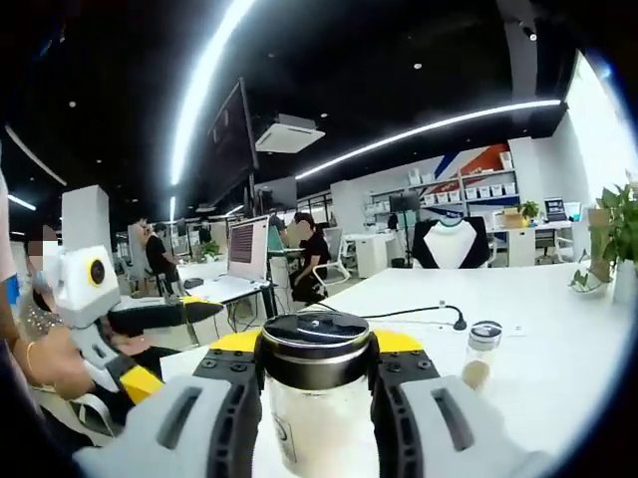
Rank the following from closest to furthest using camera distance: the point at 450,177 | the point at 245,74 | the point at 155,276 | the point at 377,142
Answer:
the point at 245,74 < the point at 155,276 < the point at 377,142 < the point at 450,177

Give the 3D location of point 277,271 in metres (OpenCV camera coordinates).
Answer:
(-0.400, 0.347, 2.131)

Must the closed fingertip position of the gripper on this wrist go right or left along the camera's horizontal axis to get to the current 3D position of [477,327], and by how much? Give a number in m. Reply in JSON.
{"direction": "right", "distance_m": 0.221}

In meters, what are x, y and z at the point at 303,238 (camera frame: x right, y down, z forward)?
(-0.134, 0.006, 2.218)

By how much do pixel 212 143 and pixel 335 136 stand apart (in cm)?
349.1

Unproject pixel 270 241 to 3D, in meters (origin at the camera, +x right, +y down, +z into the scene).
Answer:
(-0.437, 0.034, 1.979)

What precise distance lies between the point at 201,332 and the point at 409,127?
4708 millimetres

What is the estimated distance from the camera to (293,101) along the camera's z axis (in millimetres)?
2460

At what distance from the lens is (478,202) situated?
11.784ft

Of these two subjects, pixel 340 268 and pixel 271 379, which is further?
pixel 340 268

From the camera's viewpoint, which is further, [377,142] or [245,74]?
[377,142]

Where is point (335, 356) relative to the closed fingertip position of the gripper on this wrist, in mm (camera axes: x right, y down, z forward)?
(-4, -7, -53)

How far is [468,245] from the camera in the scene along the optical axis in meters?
0.915

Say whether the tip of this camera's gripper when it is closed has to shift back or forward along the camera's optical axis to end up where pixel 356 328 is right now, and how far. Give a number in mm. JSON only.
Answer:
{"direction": "back", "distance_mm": 37}

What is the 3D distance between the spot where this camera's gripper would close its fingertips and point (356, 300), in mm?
673

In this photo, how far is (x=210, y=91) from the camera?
1.823 metres

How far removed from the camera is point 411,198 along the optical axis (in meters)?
3.532

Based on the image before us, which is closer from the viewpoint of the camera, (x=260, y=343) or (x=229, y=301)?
(x=260, y=343)

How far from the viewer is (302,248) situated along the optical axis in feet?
7.113

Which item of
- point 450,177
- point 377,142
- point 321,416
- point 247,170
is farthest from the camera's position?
point 450,177

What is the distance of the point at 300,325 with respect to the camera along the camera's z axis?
95 millimetres

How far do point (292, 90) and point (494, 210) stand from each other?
449.9 cm

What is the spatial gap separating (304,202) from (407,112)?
3.833 metres

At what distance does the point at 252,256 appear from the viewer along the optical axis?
780mm

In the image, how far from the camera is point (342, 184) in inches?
252.66

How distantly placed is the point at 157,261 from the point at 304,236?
8.383 ft

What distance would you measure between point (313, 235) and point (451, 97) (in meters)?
3.173
